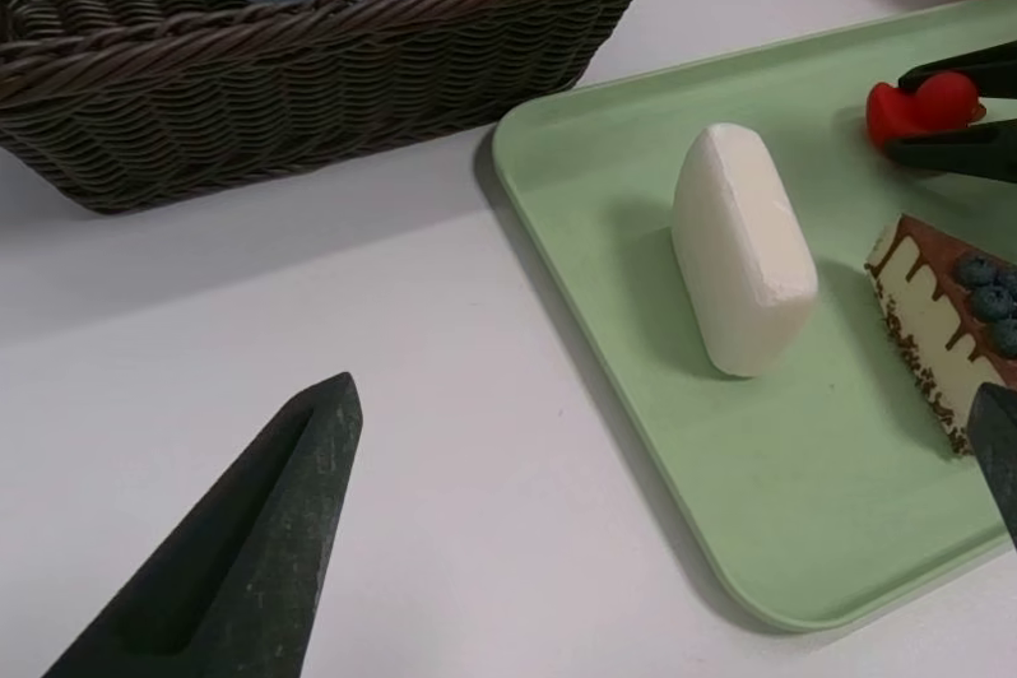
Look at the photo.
(1) For a narrow frame that holds only half the photo, right or left, which half should go in so the part of the green tray near 839,511 is excluded?
[A] right
[B] left
Solution: [B]
(2) Scanning sideways across the image, starting from which edge, right or left, would the white soap bar near 737,235 turn up later?
[A] right
[B] left
Solution: [B]
(3) Because of the dark basket near 166,91, which side of the frame is the risky lane, right or left?
[A] left
[B] right
Solution: [A]
